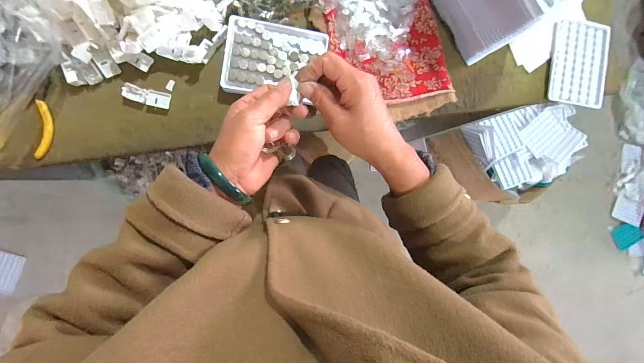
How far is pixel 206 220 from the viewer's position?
0.268m

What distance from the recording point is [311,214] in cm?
42.7

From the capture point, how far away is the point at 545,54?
1.480 feet

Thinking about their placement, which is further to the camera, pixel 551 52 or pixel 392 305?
pixel 551 52

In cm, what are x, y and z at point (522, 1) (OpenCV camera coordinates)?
(21.7, -19.5, 32.2)

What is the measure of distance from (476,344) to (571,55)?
0.484 m

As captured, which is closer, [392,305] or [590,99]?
[392,305]

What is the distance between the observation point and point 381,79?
411mm

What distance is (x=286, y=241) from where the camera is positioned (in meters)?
0.269

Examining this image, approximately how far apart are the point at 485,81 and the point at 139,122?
490 mm

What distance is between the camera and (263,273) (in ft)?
0.787

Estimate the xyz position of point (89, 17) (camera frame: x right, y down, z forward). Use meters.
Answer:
(-0.257, -0.180, 0.328)

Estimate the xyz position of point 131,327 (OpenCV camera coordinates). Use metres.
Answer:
(-0.116, 0.088, 0.180)

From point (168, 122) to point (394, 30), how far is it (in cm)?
32.8

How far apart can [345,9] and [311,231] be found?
0.988ft

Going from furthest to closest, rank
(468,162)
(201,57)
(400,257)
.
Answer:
1. (468,162)
2. (201,57)
3. (400,257)

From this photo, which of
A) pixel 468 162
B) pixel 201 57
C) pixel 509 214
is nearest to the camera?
pixel 201 57

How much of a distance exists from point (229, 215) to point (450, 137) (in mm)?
845

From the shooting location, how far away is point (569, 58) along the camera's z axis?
450 millimetres

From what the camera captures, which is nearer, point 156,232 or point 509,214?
point 156,232

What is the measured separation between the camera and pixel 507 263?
1.038ft

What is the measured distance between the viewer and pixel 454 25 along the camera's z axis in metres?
0.419

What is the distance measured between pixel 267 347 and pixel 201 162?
0.179 metres
